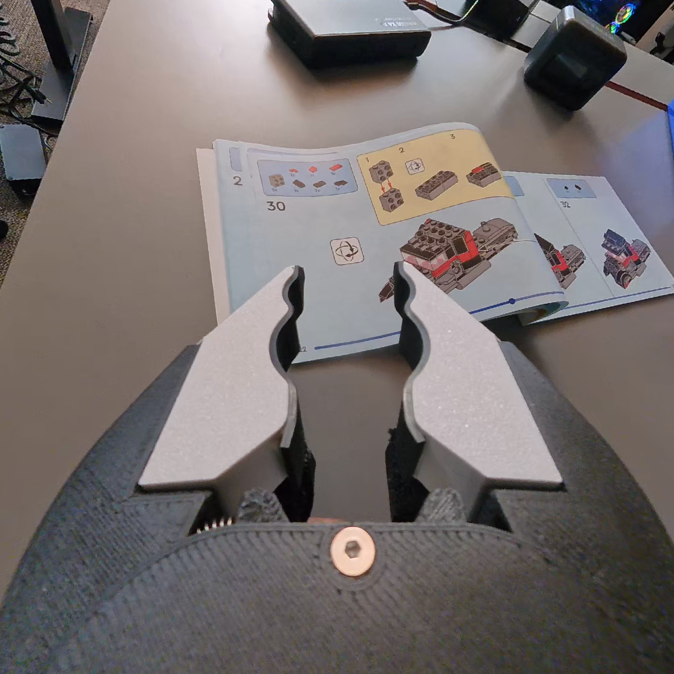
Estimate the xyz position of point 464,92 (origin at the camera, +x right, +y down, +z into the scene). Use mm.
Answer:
(116, -223, 302)

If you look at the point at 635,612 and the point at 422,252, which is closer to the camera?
the point at 635,612

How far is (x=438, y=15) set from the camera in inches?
13.04

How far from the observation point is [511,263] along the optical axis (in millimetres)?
184

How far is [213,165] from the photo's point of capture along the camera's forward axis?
189 mm

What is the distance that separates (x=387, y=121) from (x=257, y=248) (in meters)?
0.156

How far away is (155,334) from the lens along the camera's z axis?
15.1 centimetres

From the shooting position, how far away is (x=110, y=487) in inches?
2.60

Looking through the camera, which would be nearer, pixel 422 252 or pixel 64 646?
pixel 64 646

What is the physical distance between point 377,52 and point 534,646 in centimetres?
34.3

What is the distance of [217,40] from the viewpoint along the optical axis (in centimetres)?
22.5

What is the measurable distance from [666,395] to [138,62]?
0.390 m

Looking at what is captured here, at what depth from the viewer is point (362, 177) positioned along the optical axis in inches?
8.19

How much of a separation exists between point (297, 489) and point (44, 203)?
0.525 ft

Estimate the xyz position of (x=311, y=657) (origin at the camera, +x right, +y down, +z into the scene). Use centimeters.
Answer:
(-0.3, 3.6, 4.5)

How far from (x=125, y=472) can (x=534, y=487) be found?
72 millimetres

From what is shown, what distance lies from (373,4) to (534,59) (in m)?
0.184

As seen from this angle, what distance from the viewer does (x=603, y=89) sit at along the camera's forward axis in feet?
1.362

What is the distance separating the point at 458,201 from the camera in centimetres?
19.6

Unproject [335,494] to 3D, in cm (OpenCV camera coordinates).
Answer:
(0.0, 6.1, 15.1)
